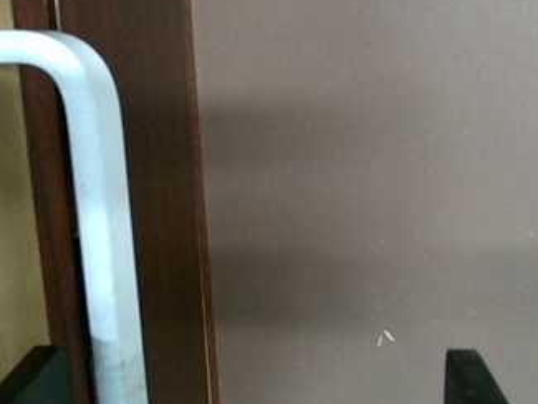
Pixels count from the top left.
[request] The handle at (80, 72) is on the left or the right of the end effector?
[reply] left
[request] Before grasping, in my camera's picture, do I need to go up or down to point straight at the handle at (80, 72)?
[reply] up
